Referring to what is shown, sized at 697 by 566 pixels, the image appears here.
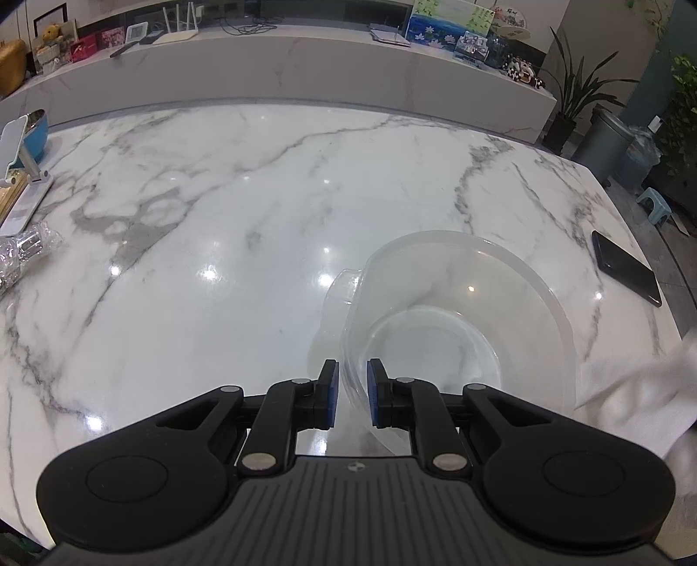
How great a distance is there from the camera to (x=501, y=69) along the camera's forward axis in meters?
1.20

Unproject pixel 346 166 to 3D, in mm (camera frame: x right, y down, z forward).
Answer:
(-10, -147, 364)

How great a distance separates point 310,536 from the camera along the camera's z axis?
0.04 meters

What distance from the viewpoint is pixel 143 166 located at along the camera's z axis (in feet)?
1.05

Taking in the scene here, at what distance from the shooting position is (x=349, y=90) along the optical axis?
1211 millimetres

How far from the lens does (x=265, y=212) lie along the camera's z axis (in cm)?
30.5

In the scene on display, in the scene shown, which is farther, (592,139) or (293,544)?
(592,139)

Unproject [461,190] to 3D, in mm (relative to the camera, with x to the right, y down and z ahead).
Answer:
(133, -124, 378)

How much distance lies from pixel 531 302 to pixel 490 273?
0.118 feet

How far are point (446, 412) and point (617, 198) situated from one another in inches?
81.23

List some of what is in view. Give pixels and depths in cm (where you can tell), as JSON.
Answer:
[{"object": "black phone", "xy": [627, 270], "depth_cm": 35.7}, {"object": "clear bowl", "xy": [471, 314]}, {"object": "table", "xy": [218, 209], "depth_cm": 29.8}]

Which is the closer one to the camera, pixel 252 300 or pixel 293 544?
pixel 293 544

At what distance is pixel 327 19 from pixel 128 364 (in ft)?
5.54

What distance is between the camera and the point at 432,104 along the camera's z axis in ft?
4.18

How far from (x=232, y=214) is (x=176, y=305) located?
109mm

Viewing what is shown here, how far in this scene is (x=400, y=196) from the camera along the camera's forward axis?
349 mm

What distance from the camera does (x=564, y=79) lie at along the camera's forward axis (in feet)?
3.79
